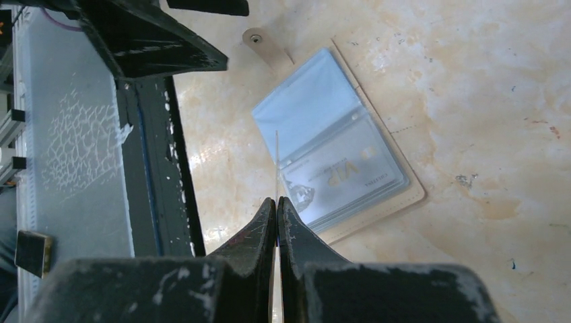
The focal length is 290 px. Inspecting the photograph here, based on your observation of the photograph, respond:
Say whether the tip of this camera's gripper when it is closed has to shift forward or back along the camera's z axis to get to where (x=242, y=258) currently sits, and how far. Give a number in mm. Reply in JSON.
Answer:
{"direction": "back", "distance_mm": 75}

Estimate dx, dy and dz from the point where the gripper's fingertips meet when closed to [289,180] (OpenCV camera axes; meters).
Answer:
(0.008, -0.005, 0.112)

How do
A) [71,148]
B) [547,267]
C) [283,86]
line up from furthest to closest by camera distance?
1. [71,148]
2. [283,86]
3. [547,267]

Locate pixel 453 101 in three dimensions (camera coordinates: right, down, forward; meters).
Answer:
(0.117, -0.044, 0.202)

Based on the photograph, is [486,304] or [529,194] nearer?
[486,304]

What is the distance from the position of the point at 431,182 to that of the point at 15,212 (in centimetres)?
90.9

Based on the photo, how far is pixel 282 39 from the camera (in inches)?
11.40

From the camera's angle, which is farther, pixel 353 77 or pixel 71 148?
pixel 71 148

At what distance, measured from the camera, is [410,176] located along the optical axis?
0.212 m

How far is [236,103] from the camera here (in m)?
0.320

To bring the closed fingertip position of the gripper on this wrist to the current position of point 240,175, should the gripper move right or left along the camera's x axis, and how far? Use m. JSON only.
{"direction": "left", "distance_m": 0.044}

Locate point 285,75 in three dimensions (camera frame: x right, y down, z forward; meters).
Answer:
(-0.001, -0.086, 0.284)

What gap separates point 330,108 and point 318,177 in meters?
0.059

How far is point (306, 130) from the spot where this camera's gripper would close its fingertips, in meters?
0.118

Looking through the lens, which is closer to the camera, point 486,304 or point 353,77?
point 486,304

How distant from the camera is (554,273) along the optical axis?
0.549 feet

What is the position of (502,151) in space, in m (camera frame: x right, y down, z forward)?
(0.139, -0.008, 0.185)

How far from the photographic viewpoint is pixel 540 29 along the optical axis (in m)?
0.178

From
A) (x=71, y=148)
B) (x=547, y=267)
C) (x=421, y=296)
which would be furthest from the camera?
(x=71, y=148)

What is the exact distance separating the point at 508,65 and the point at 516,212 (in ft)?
0.310

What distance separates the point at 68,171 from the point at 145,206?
263mm

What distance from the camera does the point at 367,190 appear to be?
22.0 cm

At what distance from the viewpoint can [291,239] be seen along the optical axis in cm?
9.0

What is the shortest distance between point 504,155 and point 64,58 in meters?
0.748

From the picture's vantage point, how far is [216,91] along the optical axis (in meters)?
0.338

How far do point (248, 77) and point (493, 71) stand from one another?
217mm

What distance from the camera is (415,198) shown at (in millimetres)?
207
